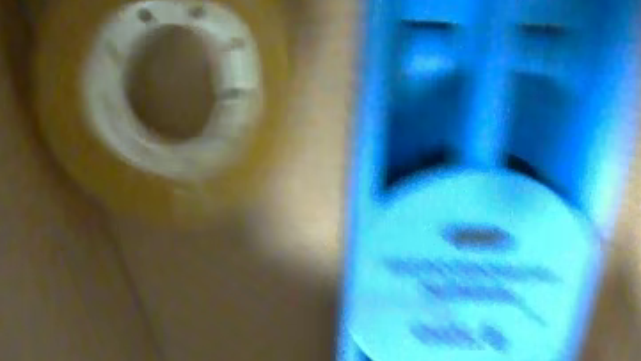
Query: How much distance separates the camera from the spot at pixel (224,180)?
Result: About 132 mm.
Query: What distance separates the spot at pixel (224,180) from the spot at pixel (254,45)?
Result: They're about 31 mm apart.
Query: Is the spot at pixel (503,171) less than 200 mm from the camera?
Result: yes
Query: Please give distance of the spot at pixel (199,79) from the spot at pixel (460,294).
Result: roughly 78 mm
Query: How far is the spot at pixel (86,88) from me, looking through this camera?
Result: Approximately 122 mm.
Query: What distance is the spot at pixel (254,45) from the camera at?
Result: Estimated at 122 mm.
